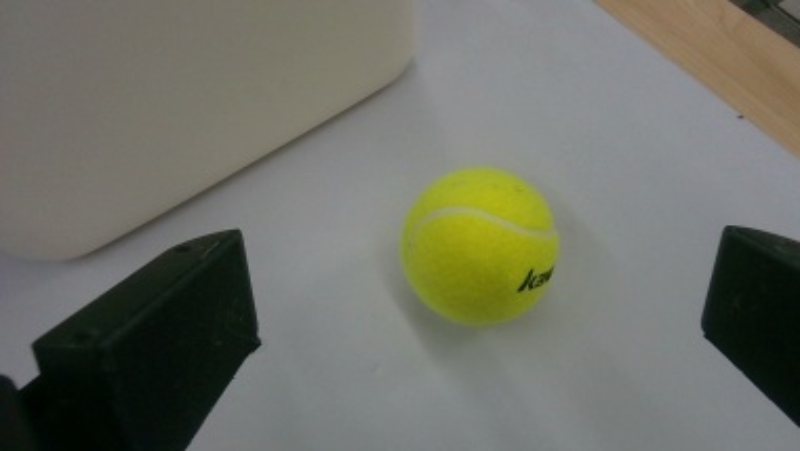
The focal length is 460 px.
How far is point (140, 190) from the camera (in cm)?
21.7
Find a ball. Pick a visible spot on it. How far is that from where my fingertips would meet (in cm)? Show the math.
Where the fingertips would meet: at (481, 279), depth ≈ 11.2 cm
Ball: at (481, 245), depth ≈ 16.9 cm
Forward = object depth − fingertip depth = 16.9 − 11.2 = 5.7 cm
Right of the fingertips ≈ 0.4 cm
Down from the fingertips ≈ -0.9 cm
Straight-line distance = √(forward² + right² + down²) = √(5.7² + 0.4² + (-0.9)²) = 5.8 cm
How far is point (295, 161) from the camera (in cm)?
26.0
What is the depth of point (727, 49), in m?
0.315
